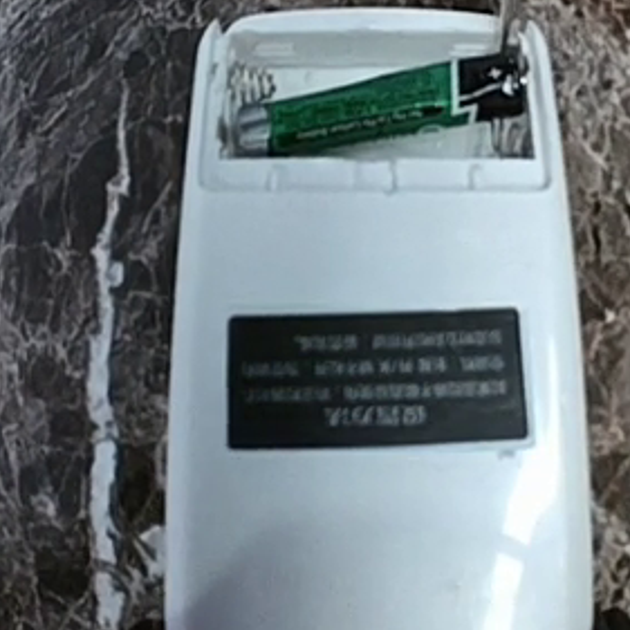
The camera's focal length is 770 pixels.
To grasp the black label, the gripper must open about 1.6 centimetres.
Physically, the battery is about 4.3 centimetres in length.
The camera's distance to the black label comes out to 9.2 centimetres.
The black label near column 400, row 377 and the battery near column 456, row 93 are 4.3 centimetres apart.
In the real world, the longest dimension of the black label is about 3.6 centimetres.
